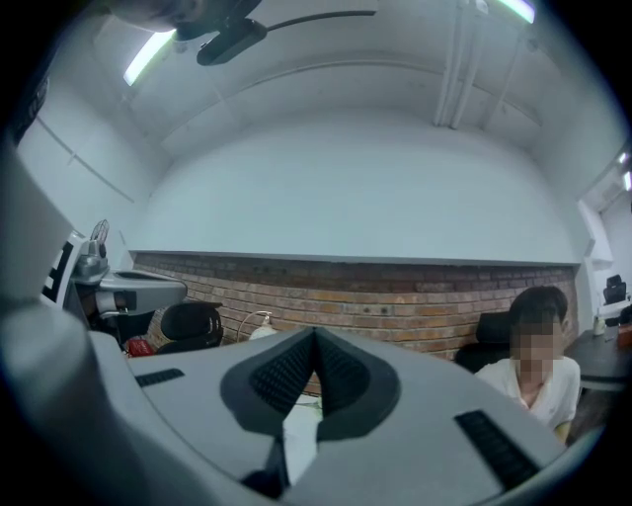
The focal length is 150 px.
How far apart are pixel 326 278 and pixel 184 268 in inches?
46.80

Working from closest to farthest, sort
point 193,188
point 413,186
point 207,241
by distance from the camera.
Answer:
point 413,186 < point 207,241 < point 193,188

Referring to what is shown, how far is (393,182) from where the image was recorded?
76.6 centimetres

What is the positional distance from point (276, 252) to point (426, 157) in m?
1.182

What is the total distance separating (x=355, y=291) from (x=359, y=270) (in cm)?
11.2

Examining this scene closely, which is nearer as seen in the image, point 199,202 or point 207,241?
point 207,241

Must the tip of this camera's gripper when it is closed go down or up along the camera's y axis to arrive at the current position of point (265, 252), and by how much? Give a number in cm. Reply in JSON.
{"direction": "up", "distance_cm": 6.0}

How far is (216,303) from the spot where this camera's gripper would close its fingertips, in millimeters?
661

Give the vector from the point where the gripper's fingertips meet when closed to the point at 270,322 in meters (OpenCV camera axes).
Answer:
(-0.200, 0.241, 0.480)

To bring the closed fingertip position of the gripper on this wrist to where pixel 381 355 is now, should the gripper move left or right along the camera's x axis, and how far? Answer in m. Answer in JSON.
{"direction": "right", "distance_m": 0.039}

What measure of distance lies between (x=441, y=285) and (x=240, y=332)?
3.774 feet

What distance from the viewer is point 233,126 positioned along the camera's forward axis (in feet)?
4.663

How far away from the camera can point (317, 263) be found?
2.675ft

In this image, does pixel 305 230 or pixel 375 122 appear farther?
pixel 375 122

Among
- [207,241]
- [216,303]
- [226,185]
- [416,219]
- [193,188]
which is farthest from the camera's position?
[193,188]

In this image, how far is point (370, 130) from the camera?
0.984 meters

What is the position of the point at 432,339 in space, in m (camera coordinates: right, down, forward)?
(0.563, 0.425, 0.573)

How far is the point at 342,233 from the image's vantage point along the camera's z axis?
0.700m

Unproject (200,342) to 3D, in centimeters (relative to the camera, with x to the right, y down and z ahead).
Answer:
(-46.4, 34.9, 44.4)

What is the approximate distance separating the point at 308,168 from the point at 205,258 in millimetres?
1000

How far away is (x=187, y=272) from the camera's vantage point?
97.4cm

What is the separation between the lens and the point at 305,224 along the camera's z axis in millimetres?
751

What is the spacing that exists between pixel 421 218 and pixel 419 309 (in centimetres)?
46.0

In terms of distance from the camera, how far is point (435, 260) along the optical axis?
0.597m

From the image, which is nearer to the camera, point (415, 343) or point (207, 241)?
point (415, 343)

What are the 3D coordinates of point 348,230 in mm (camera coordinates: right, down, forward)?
(141, -111, 701)

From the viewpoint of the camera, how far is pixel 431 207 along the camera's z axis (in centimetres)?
67.4
